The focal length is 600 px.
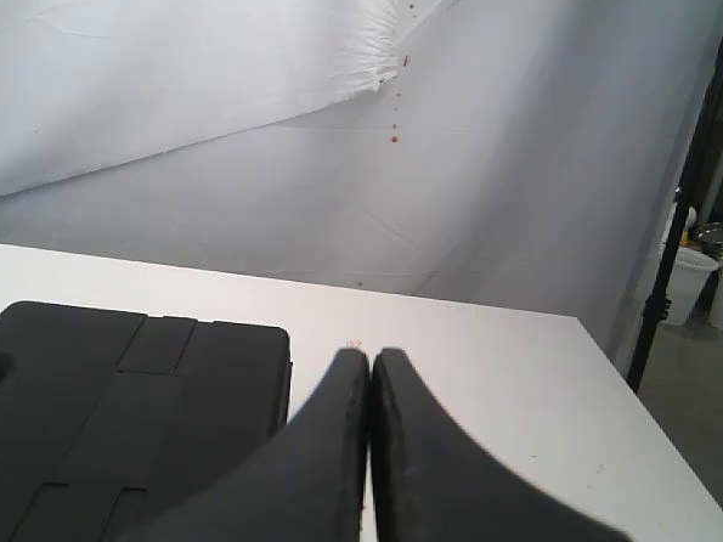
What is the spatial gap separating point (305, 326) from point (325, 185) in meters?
0.398

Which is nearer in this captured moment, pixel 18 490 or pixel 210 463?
pixel 18 490

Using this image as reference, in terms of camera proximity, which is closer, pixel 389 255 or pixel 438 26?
pixel 438 26

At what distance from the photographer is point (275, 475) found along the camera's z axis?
0.071 meters

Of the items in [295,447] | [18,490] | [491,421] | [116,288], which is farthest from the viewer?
[116,288]

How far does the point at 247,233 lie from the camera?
3.271ft

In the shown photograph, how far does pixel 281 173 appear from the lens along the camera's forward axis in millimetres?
959

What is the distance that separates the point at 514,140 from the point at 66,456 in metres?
0.808

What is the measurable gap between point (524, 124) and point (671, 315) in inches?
82.21

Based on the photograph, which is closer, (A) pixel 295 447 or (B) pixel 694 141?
(A) pixel 295 447

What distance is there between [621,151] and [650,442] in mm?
581

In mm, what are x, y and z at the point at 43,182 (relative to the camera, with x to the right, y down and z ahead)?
(-499, -139, 945)

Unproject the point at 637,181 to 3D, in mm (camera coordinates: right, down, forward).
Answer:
(451, -147, 984)

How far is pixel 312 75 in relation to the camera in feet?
2.945

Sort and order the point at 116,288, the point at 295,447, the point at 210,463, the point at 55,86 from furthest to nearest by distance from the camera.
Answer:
the point at 55,86 > the point at 116,288 > the point at 210,463 > the point at 295,447

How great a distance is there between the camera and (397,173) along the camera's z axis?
3.179ft

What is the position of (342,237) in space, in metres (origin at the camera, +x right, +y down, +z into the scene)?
(-0.033, -0.056, 1.005)

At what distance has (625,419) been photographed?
0.553 m

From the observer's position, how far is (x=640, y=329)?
3.402ft

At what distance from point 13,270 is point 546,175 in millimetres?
767

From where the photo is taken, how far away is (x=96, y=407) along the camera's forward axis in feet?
1.215

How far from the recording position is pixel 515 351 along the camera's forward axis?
25.41 inches
